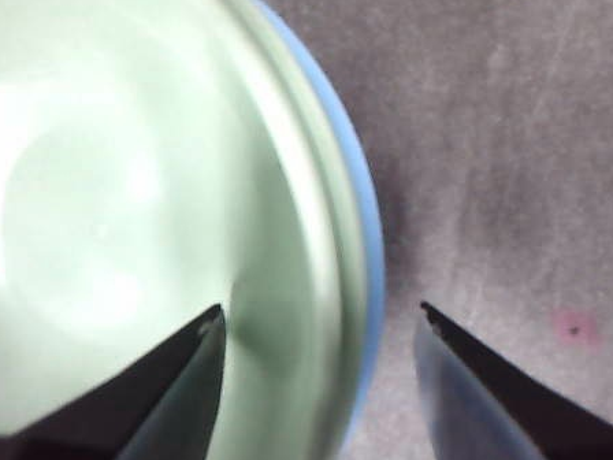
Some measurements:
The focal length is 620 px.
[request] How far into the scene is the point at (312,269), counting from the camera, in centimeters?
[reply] 10.2 cm.
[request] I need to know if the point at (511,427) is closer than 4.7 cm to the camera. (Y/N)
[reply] N.
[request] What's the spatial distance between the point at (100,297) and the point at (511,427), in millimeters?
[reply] 109 mm.
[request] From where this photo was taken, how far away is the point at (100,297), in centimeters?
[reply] 15.9 cm.
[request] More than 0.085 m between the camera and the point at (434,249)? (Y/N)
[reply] Y.
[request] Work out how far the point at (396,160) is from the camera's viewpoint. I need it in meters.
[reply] 0.163 m.
